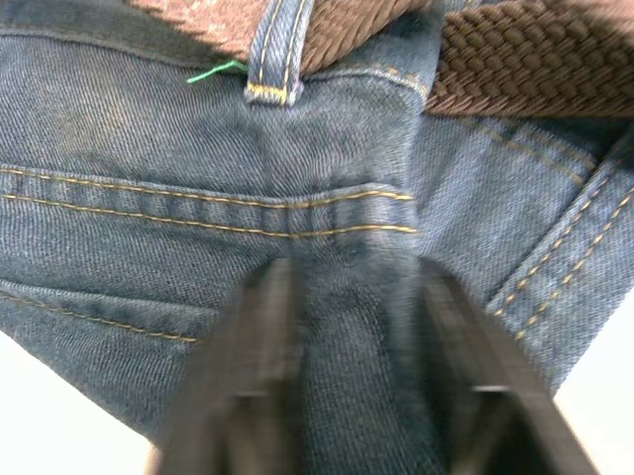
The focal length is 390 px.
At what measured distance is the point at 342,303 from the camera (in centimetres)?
9.2

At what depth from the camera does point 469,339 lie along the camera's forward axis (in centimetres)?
6.7

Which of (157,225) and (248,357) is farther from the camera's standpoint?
(157,225)

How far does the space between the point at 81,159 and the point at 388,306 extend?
0.092 meters

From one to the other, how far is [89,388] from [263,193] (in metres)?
0.068

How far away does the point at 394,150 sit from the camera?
0.094 meters

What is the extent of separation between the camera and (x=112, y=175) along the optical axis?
105 millimetres

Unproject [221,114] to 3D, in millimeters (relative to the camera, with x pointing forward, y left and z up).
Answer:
(107, 26, 32)

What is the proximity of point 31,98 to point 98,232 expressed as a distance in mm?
47

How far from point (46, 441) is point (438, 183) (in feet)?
0.411

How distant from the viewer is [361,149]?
9.4 centimetres

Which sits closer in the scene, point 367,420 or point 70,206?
point 367,420

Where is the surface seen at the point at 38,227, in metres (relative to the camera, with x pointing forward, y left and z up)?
(0.110, 0.080, 0.001)

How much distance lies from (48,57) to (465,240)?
0.133 m

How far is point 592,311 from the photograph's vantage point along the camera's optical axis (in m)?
0.092

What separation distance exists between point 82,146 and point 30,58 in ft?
0.122

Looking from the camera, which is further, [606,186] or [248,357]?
[606,186]

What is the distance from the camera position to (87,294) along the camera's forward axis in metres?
0.103

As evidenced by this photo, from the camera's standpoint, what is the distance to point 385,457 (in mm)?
73

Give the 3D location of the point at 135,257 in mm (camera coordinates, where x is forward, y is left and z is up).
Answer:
(102, 48, -7)

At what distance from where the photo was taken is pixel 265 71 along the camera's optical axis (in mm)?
97
